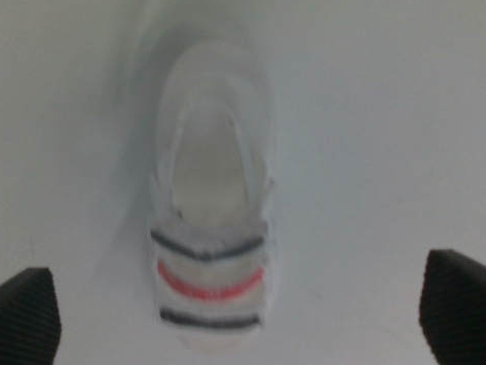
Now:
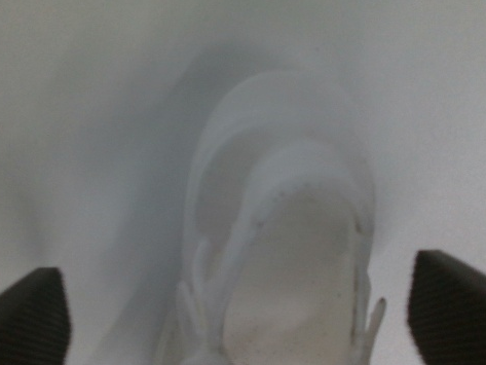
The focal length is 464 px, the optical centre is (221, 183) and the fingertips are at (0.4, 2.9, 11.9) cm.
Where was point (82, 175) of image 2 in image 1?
[92, 127]
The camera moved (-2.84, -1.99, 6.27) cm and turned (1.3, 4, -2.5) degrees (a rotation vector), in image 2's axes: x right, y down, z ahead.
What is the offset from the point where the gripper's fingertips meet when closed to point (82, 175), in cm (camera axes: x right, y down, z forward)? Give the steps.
Same point in image 1: (92, 127)
Lens distortion: small
Without the rotation = (92, 127) rotated by (-1.3, -4, 2.5) degrees = (59, 130)
Parallax in y = 130 - 175 = -45 px
Pixels from centre = 130 - 183 = -53 px
Depth = (focal length * move down - pixels from centre * move ahead) / parallax = (464 * (-1.99) - (-53) * 6.27) / (-45) = (-923.36 - (-332.31)) / (-45) = -591.05 / (-45) = 13.1 cm
Right of the camera = (x - centre x) * depth / focal length = (82 - 221) * 13.1 / 464 = -3.9 cm
Down from the camera = (y - centre y) * depth / focal length = (175 - 183) * 13.1 / 464 = -0.2 cm
From the fingertips = (right, down, depth) - fingertips = (-3.9, -0.2, 13.1) - (0.4, 2.9, 11.9) = (-4.3, -3.1, 1.2) cm
Between the fingers? no
